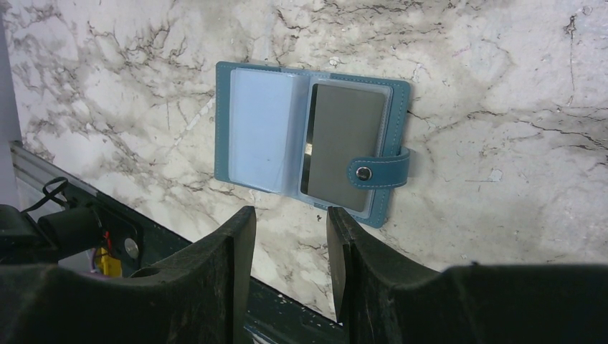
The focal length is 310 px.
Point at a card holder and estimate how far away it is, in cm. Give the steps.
Location: (259, 122)
Edges: (303, 201), (317, 71)
Span in pixels = sqrt((317 - 303)^2 + (201 - 71)^2) = 131 px
Actual span ≈ 10.0 cm
Depth = focal length * actual span / span in pixels = 310 * 10.0 / 131 = 23.7 cm
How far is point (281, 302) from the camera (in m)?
0.304
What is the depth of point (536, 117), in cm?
17.1
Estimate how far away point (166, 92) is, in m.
0.321
